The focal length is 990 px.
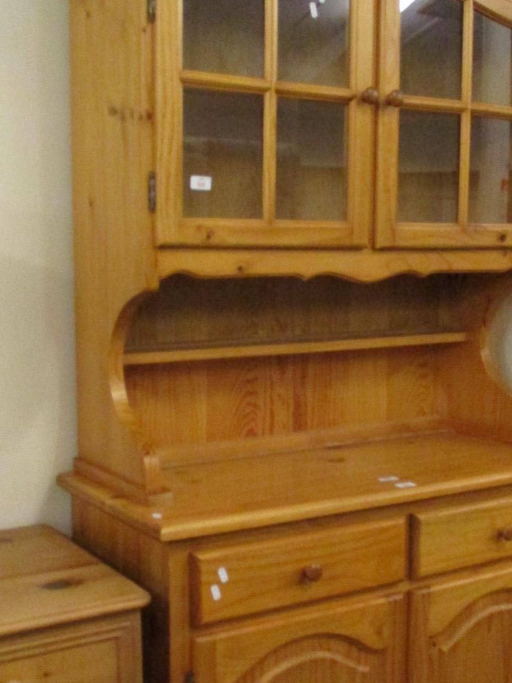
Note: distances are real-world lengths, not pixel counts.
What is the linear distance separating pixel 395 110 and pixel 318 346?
0.54 metres

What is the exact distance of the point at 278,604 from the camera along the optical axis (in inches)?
68.4

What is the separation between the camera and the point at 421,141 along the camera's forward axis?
199cm

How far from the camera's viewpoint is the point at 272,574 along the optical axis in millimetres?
1726

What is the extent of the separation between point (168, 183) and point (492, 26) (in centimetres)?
84

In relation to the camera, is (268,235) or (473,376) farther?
(473,376)

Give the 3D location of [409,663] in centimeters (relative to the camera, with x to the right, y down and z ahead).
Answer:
(30, 63, 191)

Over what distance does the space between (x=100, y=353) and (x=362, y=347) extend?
0.64m

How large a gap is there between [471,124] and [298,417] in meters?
0.73

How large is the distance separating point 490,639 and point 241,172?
42.5 inches

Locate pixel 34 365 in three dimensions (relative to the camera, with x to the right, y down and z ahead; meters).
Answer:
(-0.43, 0.05, 1.98)

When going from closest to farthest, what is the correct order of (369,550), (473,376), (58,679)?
(58,679) < (369,550) < (473,376)

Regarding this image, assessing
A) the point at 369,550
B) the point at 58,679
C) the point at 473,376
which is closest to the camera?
the point at 58,679

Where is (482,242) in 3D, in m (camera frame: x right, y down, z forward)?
(0.48, -0.21, 2.07)

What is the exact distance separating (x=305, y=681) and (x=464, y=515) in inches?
17.9

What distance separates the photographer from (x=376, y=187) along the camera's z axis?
190cm

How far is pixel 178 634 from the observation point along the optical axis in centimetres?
165

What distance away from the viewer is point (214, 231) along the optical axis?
1.73 meters

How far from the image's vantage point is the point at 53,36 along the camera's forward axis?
194cm

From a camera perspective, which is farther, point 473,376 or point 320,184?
point 473,376

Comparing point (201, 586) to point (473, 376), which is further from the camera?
point (473, 376)

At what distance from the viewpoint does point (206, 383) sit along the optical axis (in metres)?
2.09

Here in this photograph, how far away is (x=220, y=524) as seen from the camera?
165 centimetres
